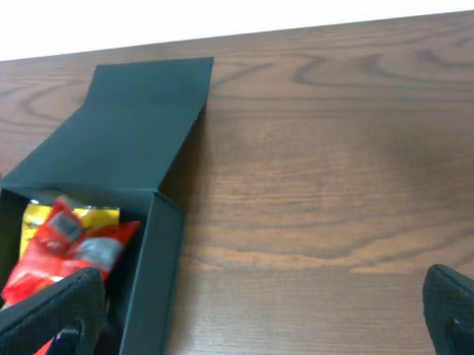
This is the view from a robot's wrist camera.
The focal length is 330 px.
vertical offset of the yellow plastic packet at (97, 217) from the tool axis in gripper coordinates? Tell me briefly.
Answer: It's 14.8 cm down.
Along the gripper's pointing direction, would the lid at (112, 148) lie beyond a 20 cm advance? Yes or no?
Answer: Yes
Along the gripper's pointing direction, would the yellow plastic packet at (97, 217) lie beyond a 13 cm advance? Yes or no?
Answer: Yes
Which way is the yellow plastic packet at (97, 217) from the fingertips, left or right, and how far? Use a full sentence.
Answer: In the left-right direction, the yellow plastic packet at (97, 217) is displaced from the claw by 19.9 cm to the left.
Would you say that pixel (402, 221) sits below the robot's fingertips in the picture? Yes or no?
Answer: No.
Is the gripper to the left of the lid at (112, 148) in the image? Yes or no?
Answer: No
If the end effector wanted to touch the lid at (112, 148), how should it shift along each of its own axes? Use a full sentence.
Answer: The gripper should go 17.9 cm to the left, 6.9 cm down and 29.8 cm forward.
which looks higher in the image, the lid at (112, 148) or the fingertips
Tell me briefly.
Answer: In the image, the lid at (112, 148) appears higher than the fingertips.
